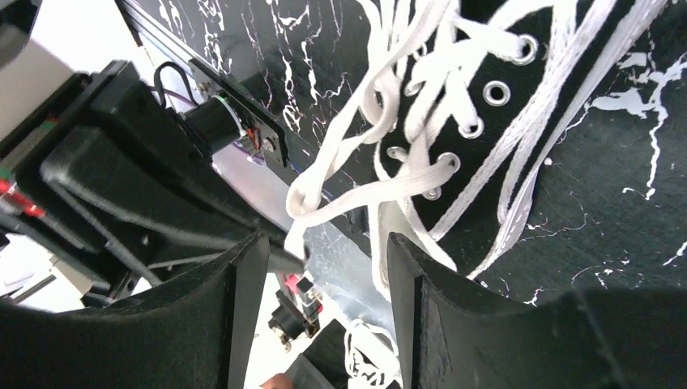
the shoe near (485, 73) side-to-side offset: Right 5.5 cm
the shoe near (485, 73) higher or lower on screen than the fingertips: Higher
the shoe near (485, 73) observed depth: 11.6 cm
